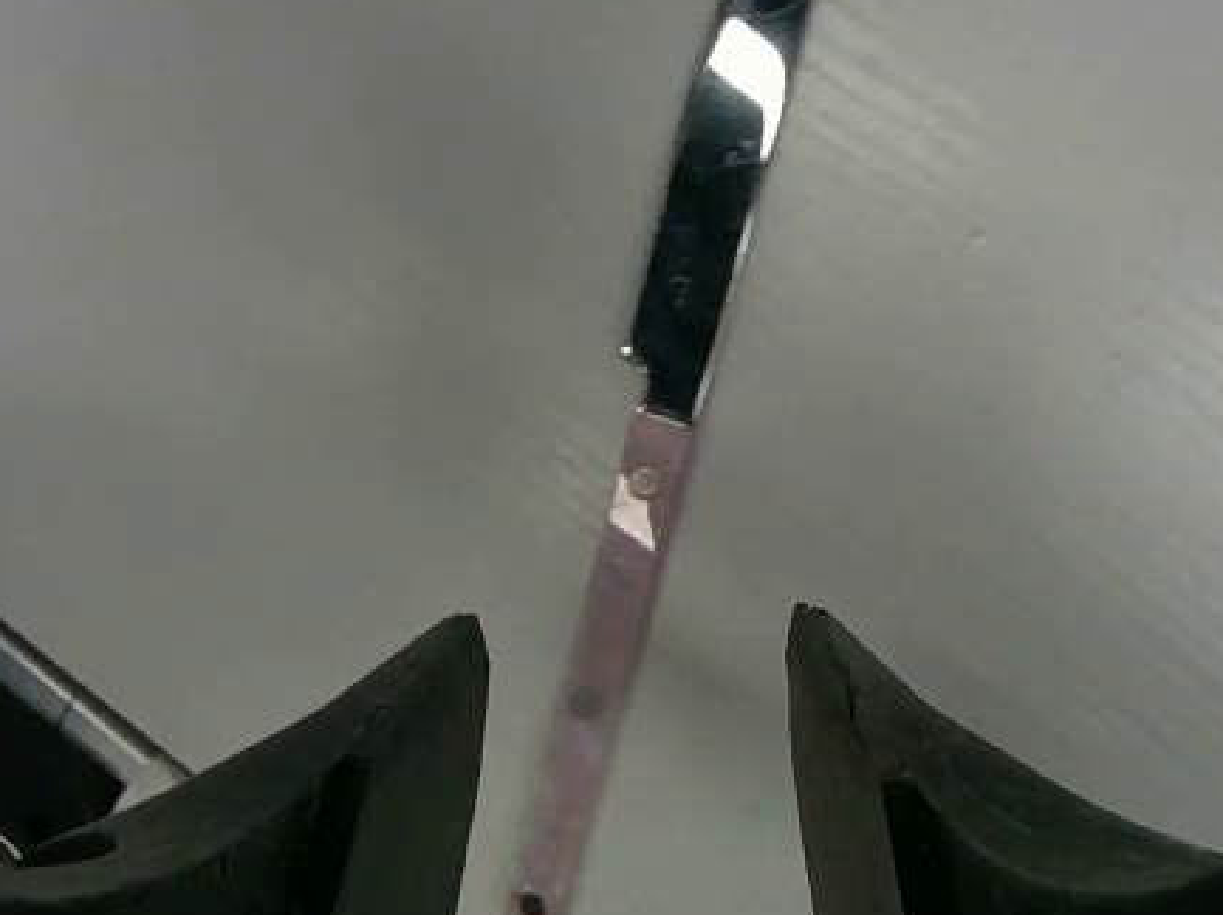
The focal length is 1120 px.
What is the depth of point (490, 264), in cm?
21.5
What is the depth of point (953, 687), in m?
0.212
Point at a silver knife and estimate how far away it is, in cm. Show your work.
Pixel: (730, 117)
Edge pixels: (637, 366), (711, 386)
Size in the image = √((711 - 637)² + (386 - 366)²) = 77 px
True size ≈ 1.4 cm
Depth = focal length × true size / size in the image = 1120 × 1.4 / 77 = 20.4 cm
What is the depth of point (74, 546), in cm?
24.1
